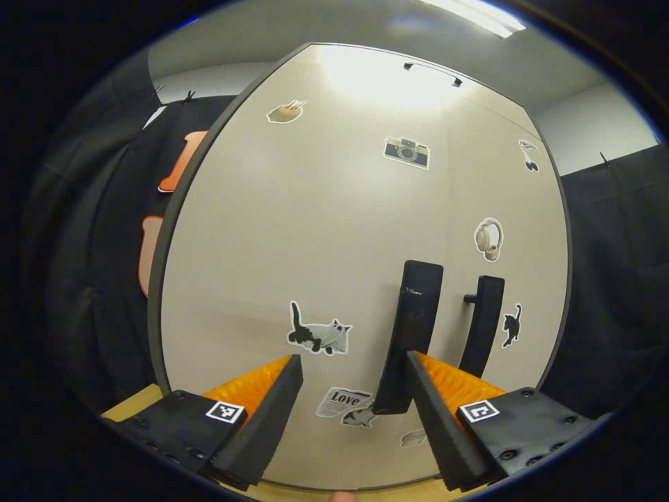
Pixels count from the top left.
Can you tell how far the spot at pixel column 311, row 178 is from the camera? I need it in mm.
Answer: 181 millimeters
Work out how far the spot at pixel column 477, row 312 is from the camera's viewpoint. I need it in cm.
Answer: 13.9 centimeters
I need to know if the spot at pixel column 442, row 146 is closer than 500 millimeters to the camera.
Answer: yes
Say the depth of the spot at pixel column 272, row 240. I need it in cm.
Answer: 17.0 centimeters
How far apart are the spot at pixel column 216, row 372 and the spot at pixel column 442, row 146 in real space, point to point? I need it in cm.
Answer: 33.9 centimeters
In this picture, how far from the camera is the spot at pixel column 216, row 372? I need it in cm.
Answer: 14.8 centimeters
